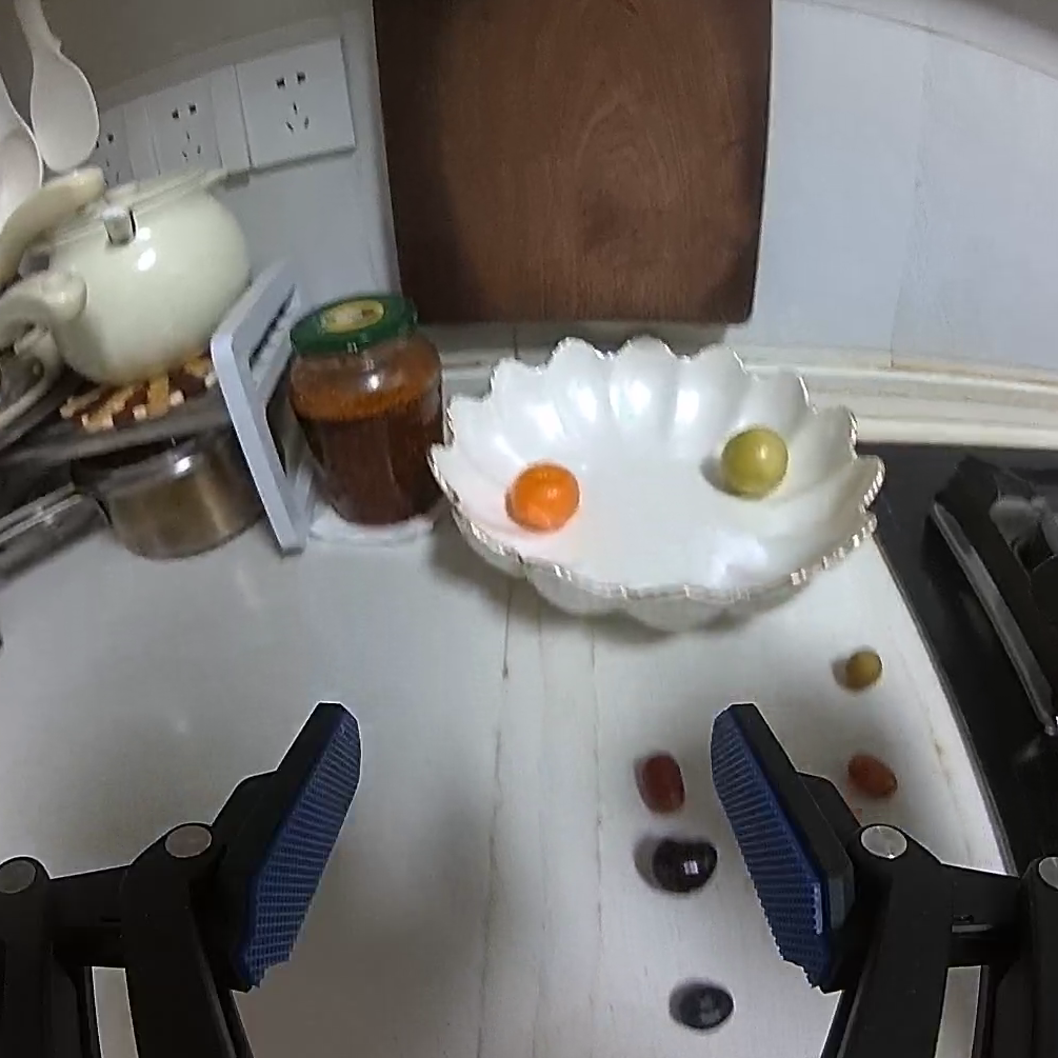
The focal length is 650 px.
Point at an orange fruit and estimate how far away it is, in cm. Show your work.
Location: (542, 497)
Edge pixels: (520, 527), (567, 469)
Size in pixels = √((567 − 520)² + (527 − 469)²) = 75 px
Real size ≈ 4.8 cm
Distance = focal length × real size / size in pixels = 650 × 4.8 / 75 = 41.6 cm
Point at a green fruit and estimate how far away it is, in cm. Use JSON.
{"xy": [753, 461], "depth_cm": 41.4}
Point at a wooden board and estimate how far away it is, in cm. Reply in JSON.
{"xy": [571, 85], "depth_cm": 35.1}
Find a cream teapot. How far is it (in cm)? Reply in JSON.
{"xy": [141, 285], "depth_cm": 32.4}
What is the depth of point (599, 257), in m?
0.43
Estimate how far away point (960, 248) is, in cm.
42.7
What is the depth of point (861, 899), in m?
0.07
